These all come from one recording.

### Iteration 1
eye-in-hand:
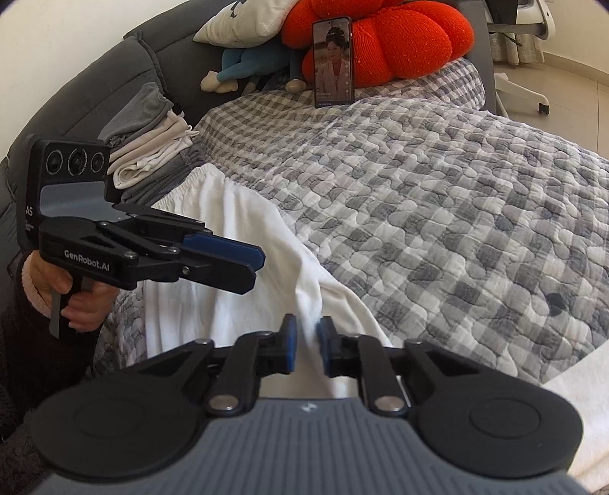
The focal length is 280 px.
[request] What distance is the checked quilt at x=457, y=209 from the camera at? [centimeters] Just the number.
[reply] 19.5

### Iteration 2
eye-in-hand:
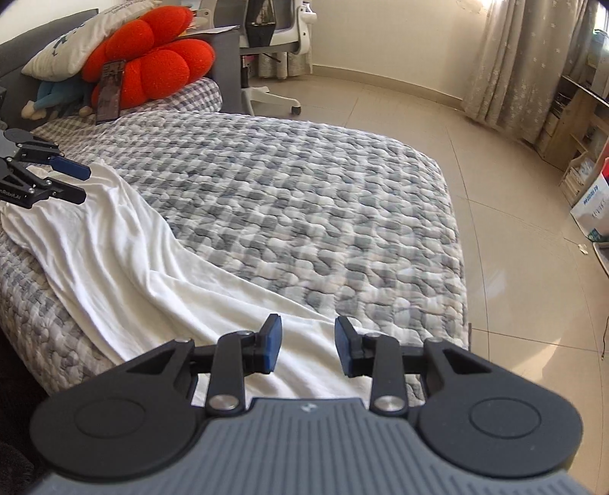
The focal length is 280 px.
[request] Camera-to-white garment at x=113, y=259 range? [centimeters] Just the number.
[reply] 23.3
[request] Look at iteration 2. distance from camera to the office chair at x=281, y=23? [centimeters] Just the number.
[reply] 90.9
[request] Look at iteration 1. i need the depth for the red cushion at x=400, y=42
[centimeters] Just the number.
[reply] 33.4
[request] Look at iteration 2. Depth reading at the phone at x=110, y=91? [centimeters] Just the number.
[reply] 46.8
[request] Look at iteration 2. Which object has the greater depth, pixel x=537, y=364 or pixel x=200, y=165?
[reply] pixel x=537, y=364
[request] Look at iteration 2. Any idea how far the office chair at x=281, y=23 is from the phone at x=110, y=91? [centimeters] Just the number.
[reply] 82.4
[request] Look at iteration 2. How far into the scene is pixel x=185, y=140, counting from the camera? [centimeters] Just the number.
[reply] 40.5
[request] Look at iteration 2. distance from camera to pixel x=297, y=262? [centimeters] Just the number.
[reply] 25.4
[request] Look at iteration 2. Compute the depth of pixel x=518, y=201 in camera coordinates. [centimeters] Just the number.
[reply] 107.3
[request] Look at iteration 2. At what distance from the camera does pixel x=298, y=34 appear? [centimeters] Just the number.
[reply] 96.5
